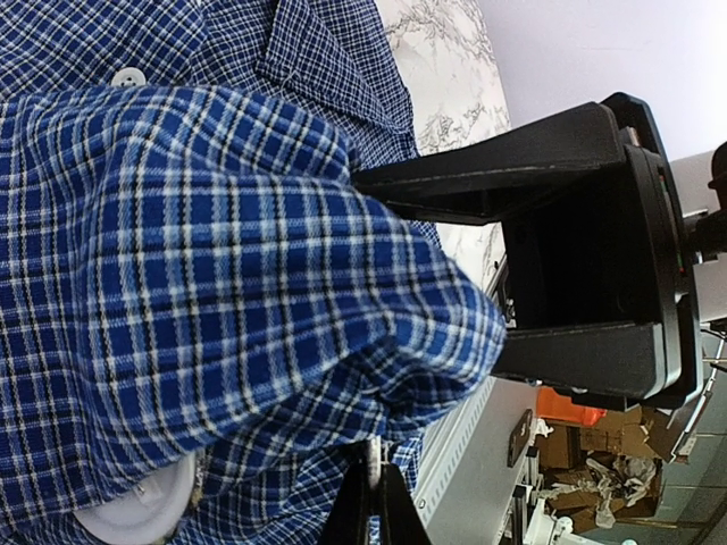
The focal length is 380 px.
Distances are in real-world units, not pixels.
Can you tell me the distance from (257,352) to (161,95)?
4.7 centimetres

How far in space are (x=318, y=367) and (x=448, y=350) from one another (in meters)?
0.028

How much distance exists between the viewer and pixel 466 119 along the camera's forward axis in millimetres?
427

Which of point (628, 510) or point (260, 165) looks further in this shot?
point (628, 510)

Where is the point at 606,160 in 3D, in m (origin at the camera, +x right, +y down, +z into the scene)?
(0.062, -0.031, 0.085)

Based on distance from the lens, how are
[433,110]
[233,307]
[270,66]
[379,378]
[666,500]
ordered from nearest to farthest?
1. [233,307]
2. [379,378]
3. [270,66]
4. [433,110]
5. [666,500]

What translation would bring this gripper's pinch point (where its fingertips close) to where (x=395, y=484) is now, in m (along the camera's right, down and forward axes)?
(0.005, -0.006, -0.014)

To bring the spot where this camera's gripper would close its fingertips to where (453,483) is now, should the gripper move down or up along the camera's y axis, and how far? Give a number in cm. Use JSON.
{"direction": "down", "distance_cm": 18.5}

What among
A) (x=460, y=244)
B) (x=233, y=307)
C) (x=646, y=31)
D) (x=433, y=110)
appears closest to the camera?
(x=233, y=307)

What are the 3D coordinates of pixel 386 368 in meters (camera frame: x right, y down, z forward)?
(0.003, 0.019, 0.079)

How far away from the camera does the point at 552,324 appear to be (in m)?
0.124

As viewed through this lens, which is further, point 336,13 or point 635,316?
point 336,13

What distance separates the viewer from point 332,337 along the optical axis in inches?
2.46

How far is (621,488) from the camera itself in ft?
7.946

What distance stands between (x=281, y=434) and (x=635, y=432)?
3.194 meters

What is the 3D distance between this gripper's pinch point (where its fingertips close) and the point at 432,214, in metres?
0.080

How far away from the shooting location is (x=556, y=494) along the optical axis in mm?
2731

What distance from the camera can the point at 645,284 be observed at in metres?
0.086

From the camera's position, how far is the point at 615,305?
0.321 ft

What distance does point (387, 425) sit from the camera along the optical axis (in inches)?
3.37

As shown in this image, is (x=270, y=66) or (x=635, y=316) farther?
(x=270, y=66)

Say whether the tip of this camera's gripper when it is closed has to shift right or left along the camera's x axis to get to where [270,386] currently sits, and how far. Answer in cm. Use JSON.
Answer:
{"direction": "left", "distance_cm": 1.7}

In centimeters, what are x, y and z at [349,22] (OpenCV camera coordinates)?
(-1.5, -17.4, 21.9)

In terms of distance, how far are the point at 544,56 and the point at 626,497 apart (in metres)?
3.472

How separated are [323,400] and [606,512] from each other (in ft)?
12.953

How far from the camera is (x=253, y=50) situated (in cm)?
16.6

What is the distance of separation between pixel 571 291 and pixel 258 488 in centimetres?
11.1
